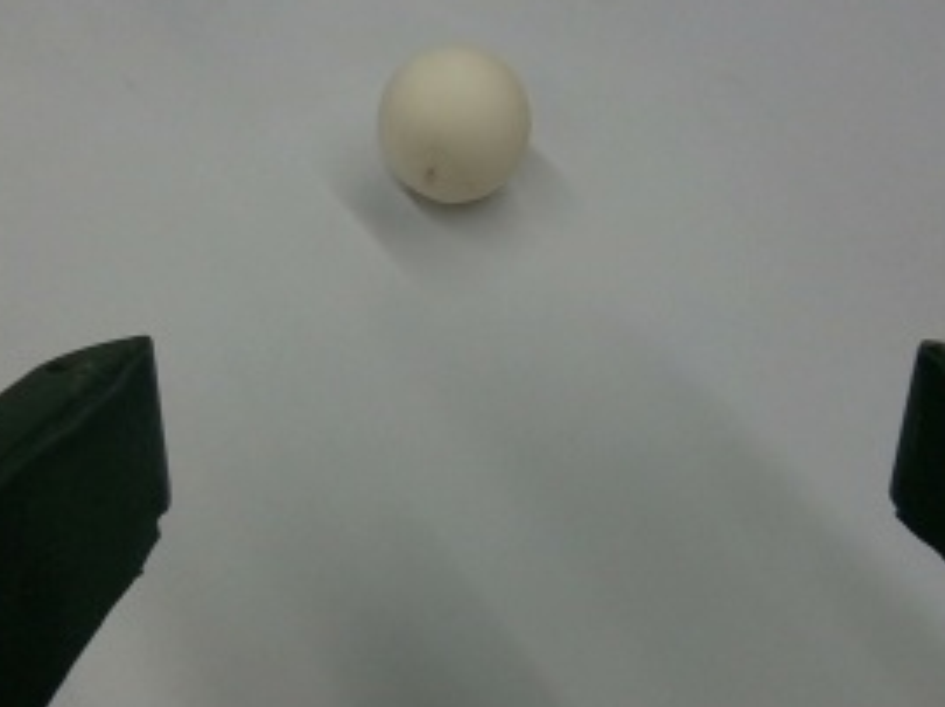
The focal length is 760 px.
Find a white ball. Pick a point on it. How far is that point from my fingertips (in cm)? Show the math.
Where the fingertips would meet: pixel (523, 375), depth ≈ 11.2 cm
White ball: pixel (453, 113), depth ≈ 18.2 cm
Ahead = object depth − fingertip depth = 18.2 − 11.2 = 7.0 cm
Right of the fingertips ≈ -1.1 cm
Down from the fingertips ≈ -5.8 cm
Straight-line distance = √(ahead² + right² + down²) = √(7.0² + (-1.1)² + (-5.8)²) = 9.2 cm
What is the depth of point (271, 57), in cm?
23.4
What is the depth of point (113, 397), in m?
0.08
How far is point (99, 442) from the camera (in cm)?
7.4
